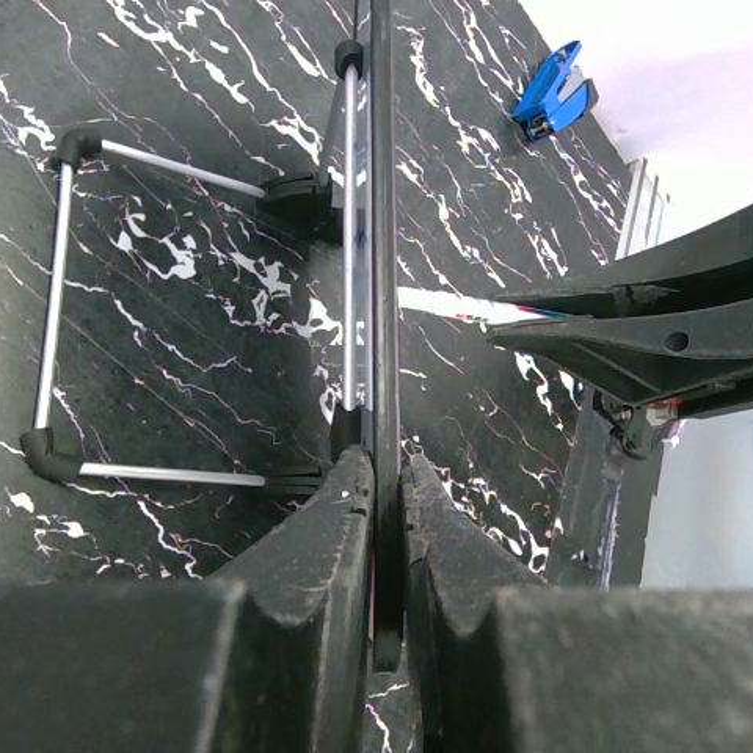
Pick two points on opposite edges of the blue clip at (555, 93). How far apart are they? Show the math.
Real size ~ 6.0 cm
Edge pixels: (538, 69), (574, 120)
Size in the image = sqrt((574 - 538)**2 + (120 - 69)**2) = 62 px
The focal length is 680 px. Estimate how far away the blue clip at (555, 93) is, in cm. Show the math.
Distance = focal length * real size / size in the image = 680 * 6.0 / 62 = 65.8 cm
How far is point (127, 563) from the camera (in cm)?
27.7
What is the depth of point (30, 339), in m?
0.271
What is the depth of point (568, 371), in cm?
30.9
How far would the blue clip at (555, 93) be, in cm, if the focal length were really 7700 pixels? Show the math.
Distance = focal length * real size / size in the image = 7700 * 6.0 / 62 = 745.2 cm
